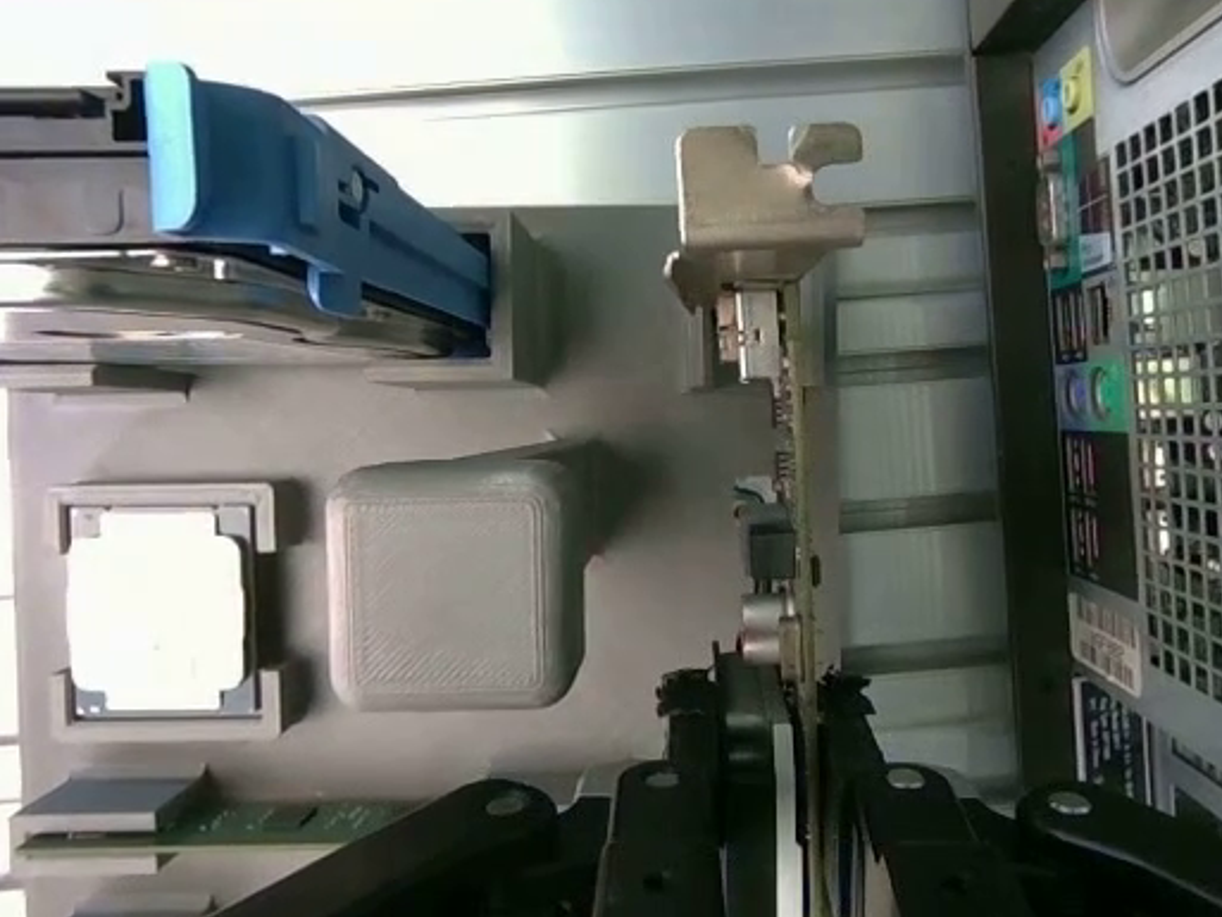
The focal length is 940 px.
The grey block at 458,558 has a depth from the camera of 11 centimetres.
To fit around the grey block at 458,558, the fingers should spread 3 centimetres.
